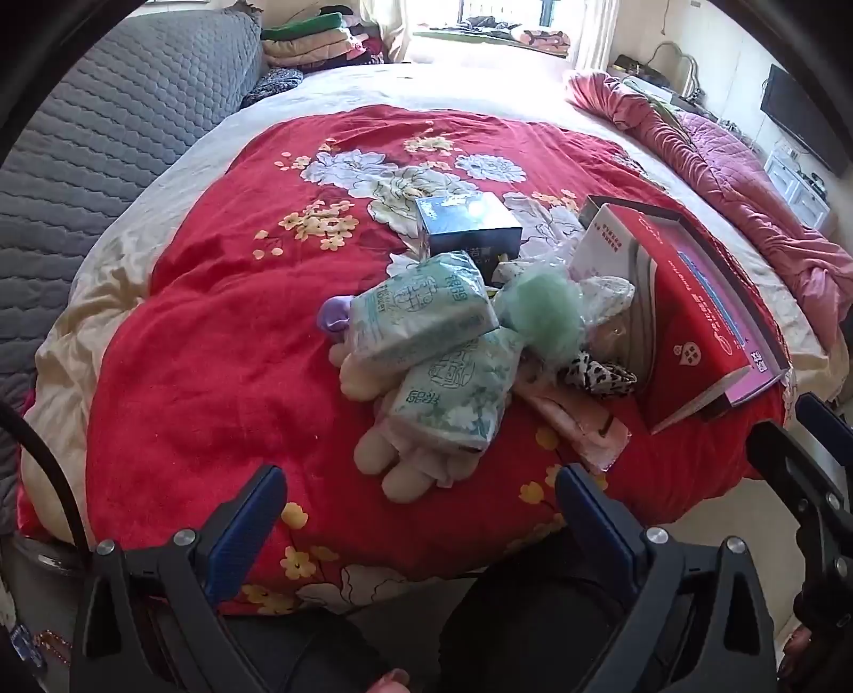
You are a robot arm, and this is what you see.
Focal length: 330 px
Please state where the green-white tissue pack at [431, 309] is relative to the camera as three numbers (x, y, z) in centimetres, using axes x right, y down, z forward. (0.4, -3.2, 16.0)
